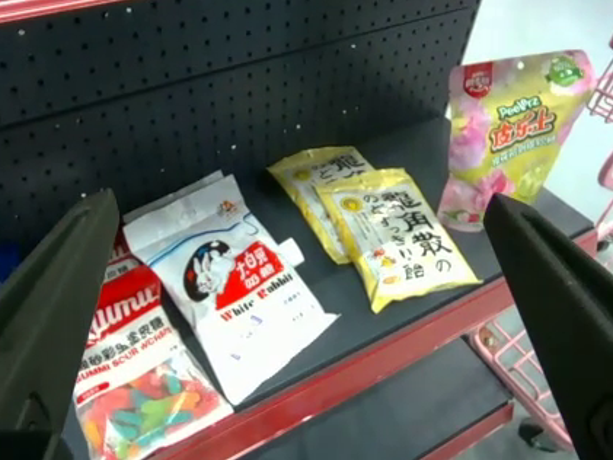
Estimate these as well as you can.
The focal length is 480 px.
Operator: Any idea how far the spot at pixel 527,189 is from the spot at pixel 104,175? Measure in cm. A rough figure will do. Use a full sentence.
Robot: The vector from the spot at pixel 527,189 to the spot at pixel 104,175 has a length of 50 cm.
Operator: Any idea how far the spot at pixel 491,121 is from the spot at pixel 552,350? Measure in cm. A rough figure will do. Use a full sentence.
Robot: The vector from the spot at pixel 491,121 to the spot at pixel 552,350 has a length of 47 cm.
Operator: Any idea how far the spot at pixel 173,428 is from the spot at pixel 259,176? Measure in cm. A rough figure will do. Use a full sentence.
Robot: The vector from the spot at pixel 173,428 to the spot at pixel 259,176 has a length of 35 cm.
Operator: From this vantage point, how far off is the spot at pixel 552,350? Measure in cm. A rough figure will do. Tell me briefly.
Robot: The spot at pixel 552,350 sits 11 cm from the camera.
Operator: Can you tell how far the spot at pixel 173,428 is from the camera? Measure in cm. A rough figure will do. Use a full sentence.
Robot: The spot at pixel 173,428 is at a depth of 41 cm.
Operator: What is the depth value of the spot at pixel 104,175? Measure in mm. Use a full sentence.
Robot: Measured from the camera, the spot at pixel 104,175 is 535 mm away.
